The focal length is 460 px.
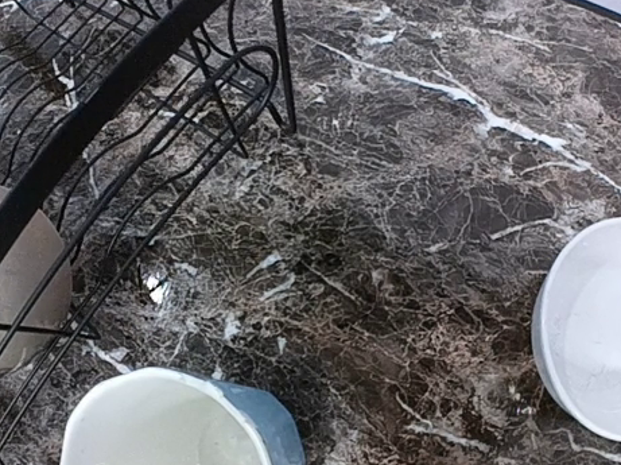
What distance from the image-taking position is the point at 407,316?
0.248 meters

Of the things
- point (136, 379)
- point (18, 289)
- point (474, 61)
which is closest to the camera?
point (136, 379)

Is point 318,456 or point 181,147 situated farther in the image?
point 181,147

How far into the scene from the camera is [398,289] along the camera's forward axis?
253 mm

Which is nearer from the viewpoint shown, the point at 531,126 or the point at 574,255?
the point at 574,255

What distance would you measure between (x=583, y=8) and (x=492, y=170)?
0.189m

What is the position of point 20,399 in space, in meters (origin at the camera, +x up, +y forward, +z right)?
(-0.110, 0.259, -0.199)

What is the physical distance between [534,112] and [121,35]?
32.6cm

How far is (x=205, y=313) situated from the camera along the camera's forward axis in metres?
0.262

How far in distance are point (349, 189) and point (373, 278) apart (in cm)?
5.6

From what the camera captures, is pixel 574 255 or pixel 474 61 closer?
pixel 574 255

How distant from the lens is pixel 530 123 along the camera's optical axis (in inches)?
10.87

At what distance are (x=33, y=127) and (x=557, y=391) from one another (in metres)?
0.403

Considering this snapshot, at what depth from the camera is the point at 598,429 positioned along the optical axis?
16.7 cm

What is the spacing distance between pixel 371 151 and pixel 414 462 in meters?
0.184

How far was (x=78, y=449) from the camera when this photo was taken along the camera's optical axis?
0.139m

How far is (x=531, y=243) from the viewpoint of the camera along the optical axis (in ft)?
0.826

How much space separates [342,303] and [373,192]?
69 millimetres

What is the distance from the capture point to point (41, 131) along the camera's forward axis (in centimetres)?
32.5

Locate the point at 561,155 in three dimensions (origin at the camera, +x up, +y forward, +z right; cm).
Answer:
(5.2, 26.7, 16.1)

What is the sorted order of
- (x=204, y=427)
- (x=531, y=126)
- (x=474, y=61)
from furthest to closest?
(x=474, y=61) > (x=531, y=126) > (x=204, y=427)

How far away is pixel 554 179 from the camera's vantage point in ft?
0.860

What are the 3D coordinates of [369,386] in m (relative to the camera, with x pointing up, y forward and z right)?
(-0.083, 0.238, 0.032)
